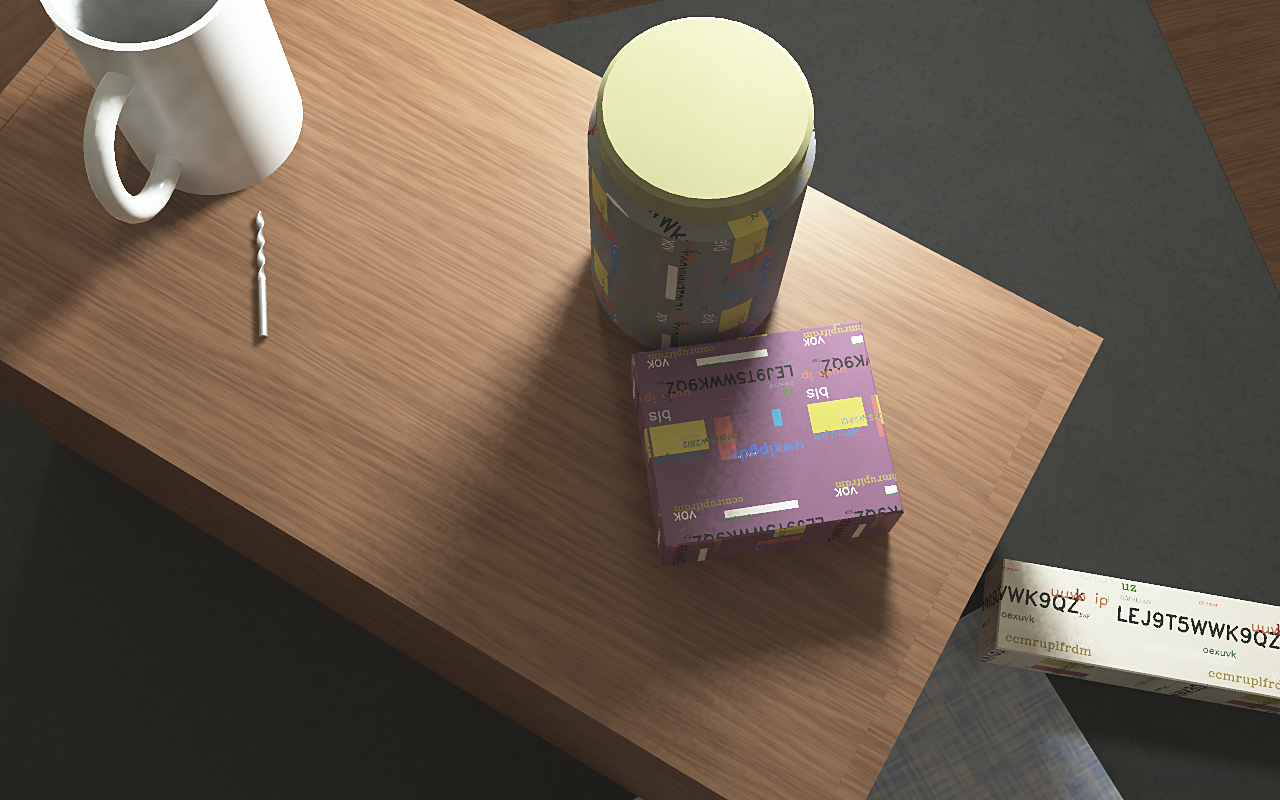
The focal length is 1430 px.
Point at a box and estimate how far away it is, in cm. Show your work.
Position in the image: (763, 443)
Edge pixels: (644, 460), (883, 423)
Size in the image = sqrt((883 - 644)^2 + (460 - 423)^2) = 242 px
Actual size ≈ 8.7 cm
Depth = focal length * actual size / size in the image = 1430 * 8.7 / 242 = 51.4 cm
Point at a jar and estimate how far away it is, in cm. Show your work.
Position in the image: (696, 180)
Edge pixels: (589, 186), (808, 179)
Size in the image = sqrt((808 - 589)^2 + (186 - 179)^2) = 219 px
Actual size ≈ 7.1 cm
Depth = focal length * actual size / size in the image = 1430 * 7.1 / 219 = 46.4 cm
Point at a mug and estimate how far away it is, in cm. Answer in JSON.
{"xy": [181, 95], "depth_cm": 50.6}
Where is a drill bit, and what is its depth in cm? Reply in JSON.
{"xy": [261, 280], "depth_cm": 55.8}
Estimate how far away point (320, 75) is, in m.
0.593
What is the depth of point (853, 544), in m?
0.531
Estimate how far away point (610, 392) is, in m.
0.549
